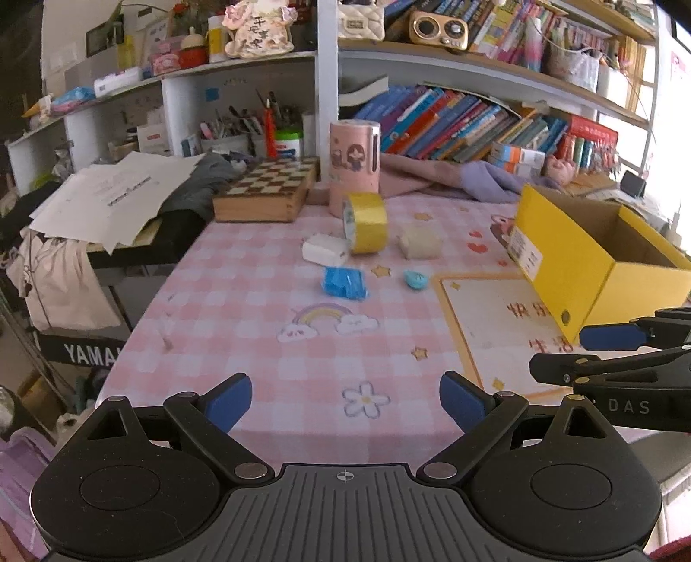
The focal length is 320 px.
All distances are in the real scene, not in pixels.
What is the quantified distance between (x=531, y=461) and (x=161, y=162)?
79.6 centimetres

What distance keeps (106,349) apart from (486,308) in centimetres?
101.9

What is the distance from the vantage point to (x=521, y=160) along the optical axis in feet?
2.200

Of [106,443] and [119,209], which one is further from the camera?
[119,209]

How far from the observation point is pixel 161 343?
0.310m

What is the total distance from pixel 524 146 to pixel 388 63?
1.471 ft

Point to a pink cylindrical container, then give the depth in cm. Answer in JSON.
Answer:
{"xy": [354, 162], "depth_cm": 47.6}

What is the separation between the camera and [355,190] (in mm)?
505

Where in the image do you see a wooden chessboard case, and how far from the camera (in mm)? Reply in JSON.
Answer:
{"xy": [268, 190], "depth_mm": 523}

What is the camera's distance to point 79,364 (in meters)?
0.797

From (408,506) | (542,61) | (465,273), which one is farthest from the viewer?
(542,61)

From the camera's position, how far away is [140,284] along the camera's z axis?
3.167 ft

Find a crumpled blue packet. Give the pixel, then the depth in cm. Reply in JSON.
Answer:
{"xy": [344, 283], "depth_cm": 36.9}

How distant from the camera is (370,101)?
666 mm

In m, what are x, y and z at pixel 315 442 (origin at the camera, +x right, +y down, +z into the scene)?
(-0.025, 0.113, 0.235)

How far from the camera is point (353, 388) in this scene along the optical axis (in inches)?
10.89

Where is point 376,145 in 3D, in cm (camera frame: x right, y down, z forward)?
(4.6, -24.1, 46.6)

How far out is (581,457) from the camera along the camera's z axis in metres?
0.053

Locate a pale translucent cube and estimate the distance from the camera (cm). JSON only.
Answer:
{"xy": [420, 242], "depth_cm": 43.3}

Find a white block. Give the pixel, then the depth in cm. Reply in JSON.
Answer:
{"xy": [325, 250], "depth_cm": 41.2}

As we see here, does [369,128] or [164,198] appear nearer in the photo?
[369,128]

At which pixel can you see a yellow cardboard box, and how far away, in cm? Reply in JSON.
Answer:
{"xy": [575, 260], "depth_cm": 30.4}

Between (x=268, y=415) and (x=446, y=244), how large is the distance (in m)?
0.365
